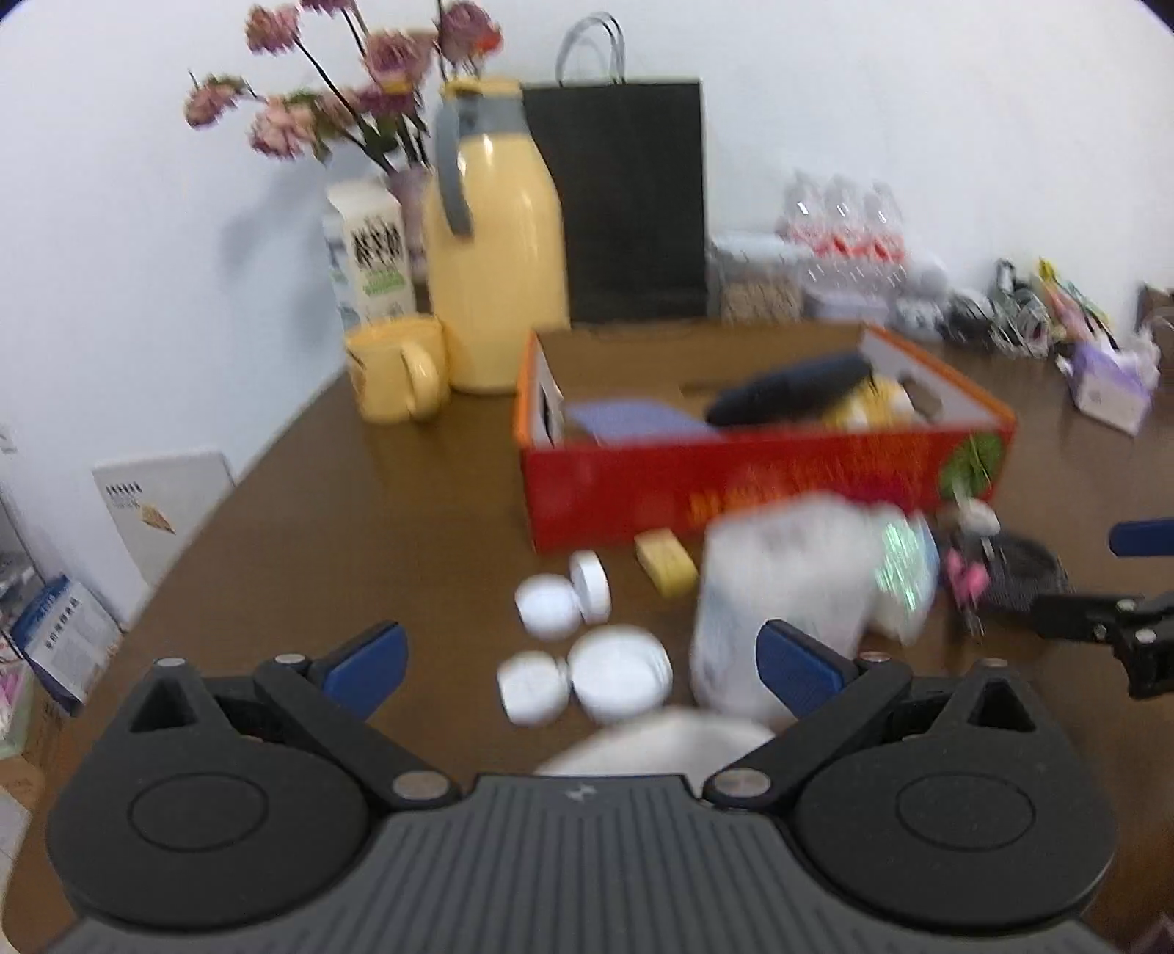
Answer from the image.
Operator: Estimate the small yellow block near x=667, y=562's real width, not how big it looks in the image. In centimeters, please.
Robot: 2.5
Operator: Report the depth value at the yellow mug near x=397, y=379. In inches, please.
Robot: 18.4
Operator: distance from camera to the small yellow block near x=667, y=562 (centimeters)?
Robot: 28.3
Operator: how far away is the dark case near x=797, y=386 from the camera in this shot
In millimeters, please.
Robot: 330
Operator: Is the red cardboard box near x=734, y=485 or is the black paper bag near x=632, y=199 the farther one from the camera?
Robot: black paper bag
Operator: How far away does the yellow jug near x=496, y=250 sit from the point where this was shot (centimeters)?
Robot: 46.2
